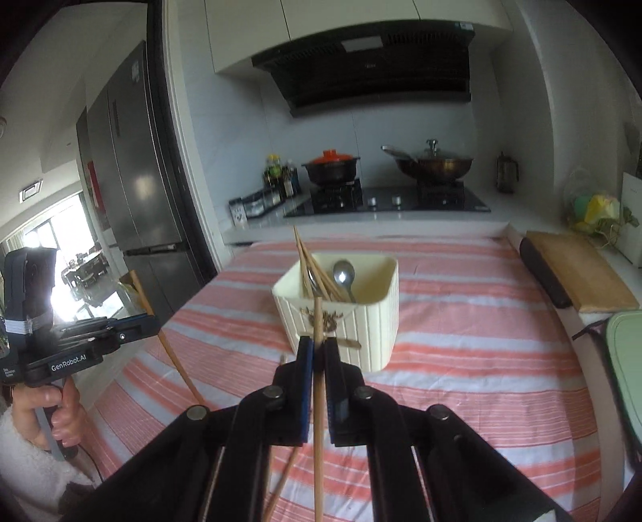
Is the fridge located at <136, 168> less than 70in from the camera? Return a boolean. True
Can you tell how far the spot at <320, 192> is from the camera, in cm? 97.5cm
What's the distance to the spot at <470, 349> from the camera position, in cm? 30.9cm
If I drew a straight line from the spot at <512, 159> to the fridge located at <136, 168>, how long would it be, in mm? 1697mm
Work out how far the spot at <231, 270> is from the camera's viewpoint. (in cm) 70.6cm
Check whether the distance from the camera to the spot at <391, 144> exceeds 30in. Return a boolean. True
